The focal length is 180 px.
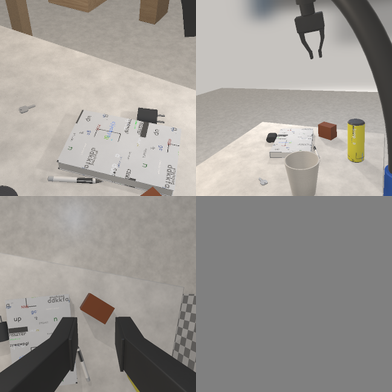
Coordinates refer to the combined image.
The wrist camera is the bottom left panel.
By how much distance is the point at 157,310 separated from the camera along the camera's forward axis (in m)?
0.467

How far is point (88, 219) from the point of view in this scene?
4.169 feet

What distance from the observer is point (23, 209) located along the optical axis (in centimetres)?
121.2

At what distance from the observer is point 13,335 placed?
401 mm

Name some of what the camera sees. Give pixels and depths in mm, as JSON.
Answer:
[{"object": "block", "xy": [96, 308], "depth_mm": 393}, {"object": "book", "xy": [36, 324], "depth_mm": 407}, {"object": "pen", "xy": [83, 364], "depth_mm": 435}]

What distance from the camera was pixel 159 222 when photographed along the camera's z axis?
1.338 metres

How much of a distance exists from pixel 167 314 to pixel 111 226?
983mm

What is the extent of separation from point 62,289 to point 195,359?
1.752ft

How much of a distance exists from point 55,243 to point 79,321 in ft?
3.081

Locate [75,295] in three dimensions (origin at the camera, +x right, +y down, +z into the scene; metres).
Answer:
(-0.056, 0.002, 0.440)

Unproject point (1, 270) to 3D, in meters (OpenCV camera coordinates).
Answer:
(-0.228, -0.056, 0.416)

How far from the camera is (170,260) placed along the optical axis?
1353mm

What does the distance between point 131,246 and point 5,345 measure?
3.626 feet

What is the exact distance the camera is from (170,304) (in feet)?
1.547

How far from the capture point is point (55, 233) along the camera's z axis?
4.076 ft
